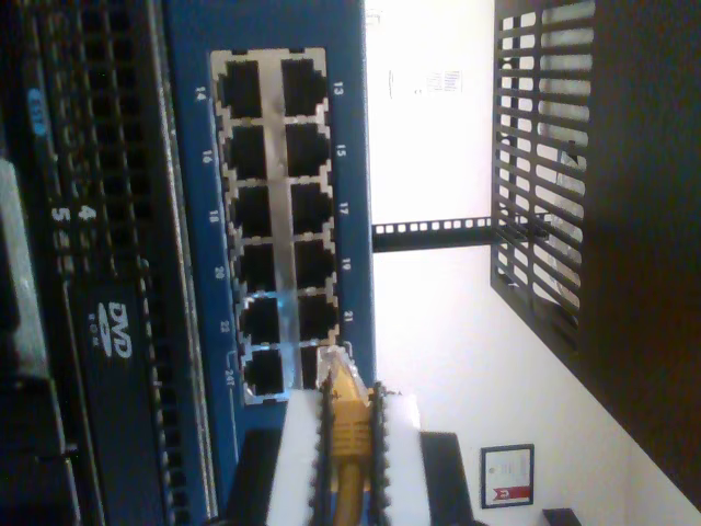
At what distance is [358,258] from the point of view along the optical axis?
0.165 metres

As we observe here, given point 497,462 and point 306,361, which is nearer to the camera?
point 306,361

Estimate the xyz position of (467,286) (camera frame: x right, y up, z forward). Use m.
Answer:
(0.457, -0.109, 2.807)

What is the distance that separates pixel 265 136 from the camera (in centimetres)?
15.4

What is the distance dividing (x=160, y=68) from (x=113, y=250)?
0.132 feet

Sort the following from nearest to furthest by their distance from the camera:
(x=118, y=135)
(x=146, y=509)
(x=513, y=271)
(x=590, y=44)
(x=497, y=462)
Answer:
(x=118, y=135), (x=146, y=509), (x=590, y=44), (x=513, y=271), (x=497, y=462)

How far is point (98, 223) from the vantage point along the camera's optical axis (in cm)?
14.5

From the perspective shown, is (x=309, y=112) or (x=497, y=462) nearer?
(x=309, y=112)

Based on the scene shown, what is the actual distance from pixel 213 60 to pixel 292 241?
45 millimetres

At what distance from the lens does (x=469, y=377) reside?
291.9 centimetres

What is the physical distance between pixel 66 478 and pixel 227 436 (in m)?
0.038

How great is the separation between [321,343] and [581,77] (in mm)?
288

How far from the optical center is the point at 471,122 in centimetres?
134.9

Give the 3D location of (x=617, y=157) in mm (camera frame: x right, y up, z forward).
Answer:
(135, 54, 351)

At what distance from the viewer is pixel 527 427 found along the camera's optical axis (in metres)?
3.010

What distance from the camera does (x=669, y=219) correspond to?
30.7 centimetres

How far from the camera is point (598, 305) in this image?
385 millimetres

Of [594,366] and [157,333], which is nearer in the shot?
[157,333]

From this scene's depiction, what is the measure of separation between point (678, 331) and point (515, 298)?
0.776ft

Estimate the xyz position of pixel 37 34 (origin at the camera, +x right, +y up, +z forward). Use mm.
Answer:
(-63, 45, 133)

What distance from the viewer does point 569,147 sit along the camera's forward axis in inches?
16.29

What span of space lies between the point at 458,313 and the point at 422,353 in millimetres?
232

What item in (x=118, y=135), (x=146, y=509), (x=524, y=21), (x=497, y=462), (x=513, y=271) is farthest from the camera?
(x=497, y=462)
